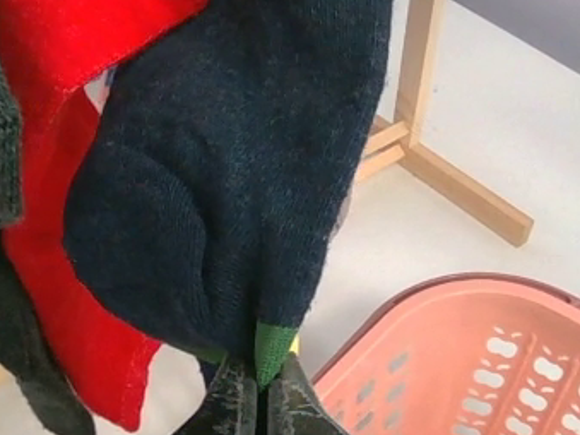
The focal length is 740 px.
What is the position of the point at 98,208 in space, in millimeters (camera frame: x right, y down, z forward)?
(-38, -2, 144)

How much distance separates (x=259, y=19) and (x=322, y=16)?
0.045 feet

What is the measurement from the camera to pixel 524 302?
32.0 cm

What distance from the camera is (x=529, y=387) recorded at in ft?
1.127

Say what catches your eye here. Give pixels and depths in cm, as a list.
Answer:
- navy sock (243,127): 13.3 cm

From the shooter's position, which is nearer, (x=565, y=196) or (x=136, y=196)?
(x=136, y=196)

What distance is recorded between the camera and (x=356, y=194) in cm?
63.0

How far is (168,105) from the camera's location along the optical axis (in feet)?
0.445

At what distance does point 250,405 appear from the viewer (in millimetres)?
110

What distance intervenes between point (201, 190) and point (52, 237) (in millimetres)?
56

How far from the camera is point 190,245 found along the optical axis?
0.441ft

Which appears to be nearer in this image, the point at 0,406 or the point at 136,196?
the point at 136,196

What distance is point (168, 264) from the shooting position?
0.137 meters

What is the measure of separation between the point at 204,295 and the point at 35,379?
8.9 cm

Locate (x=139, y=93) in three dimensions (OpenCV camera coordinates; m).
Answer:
(-0.028, -0.023, 0.140)

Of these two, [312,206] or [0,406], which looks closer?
[312,206]

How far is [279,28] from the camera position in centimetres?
13.0

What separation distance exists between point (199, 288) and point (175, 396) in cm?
36.8
